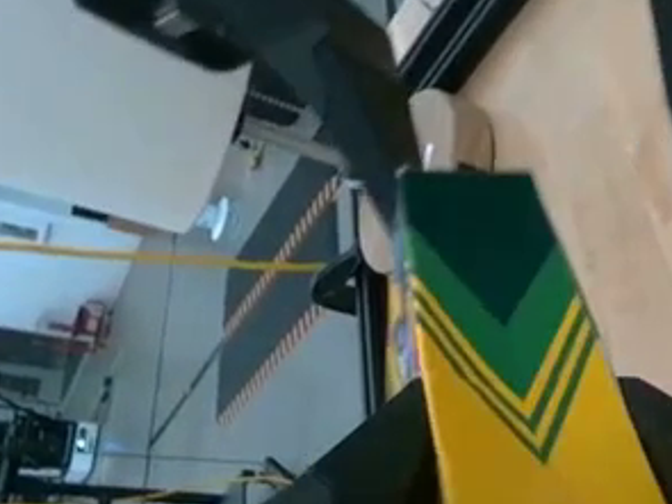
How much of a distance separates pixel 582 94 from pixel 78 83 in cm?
27.5

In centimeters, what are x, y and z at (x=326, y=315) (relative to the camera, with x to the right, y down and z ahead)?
(-2.5, 25.6, 298.2)

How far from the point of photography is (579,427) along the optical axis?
8.2 centimetres

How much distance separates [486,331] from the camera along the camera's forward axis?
0.319ft

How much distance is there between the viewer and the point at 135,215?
473mm

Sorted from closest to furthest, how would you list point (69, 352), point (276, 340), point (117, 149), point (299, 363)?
point (117, 149), point (299, 363), point (276, 340), point (69, 352)

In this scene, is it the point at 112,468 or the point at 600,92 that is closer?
the point at 600,92

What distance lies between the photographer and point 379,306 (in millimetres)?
580

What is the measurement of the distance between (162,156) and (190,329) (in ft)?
14.345

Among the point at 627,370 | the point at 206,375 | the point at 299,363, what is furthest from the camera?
the point at 206,375

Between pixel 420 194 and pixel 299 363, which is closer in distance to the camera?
pixel 420 194

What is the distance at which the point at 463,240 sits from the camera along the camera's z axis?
4.58 inches

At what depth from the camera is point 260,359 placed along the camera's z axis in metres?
3.573

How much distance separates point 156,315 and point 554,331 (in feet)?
17.431

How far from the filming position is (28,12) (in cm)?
40.6

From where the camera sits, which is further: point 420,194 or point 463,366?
point 420,194

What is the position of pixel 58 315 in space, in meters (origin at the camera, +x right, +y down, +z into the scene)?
(-1.859, 0.446, 5.403)

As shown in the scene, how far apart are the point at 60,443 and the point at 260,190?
201.3 centimetres

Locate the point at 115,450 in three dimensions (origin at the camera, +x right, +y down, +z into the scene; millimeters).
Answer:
(-1448, 1333, 5186)

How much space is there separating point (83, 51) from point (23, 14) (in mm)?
31

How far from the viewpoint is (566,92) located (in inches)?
17.04

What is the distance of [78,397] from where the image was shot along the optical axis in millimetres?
5338

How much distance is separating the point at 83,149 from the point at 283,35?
30.0cm
